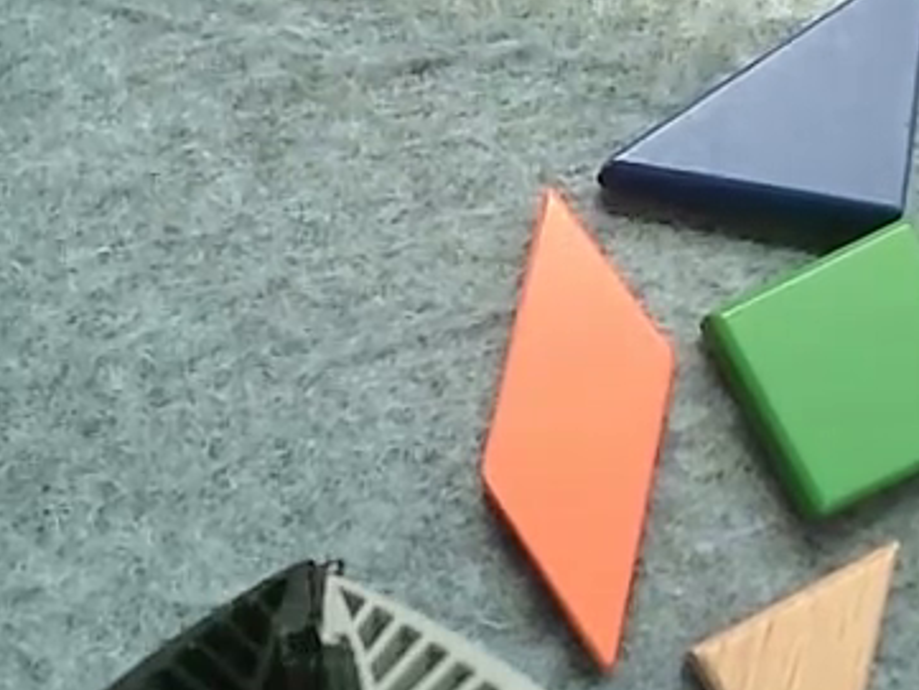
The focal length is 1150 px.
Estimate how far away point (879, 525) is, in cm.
17.8
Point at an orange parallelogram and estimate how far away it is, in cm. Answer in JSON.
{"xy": [579, 421], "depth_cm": 17.5}
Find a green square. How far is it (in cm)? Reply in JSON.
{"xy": [861, 370], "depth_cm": 17.4}
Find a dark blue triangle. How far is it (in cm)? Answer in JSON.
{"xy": [800, 141], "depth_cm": 18.2}
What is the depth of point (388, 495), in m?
0.184
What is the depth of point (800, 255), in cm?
18.7
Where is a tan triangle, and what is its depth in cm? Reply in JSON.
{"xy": [787, 670], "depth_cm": 16.6}
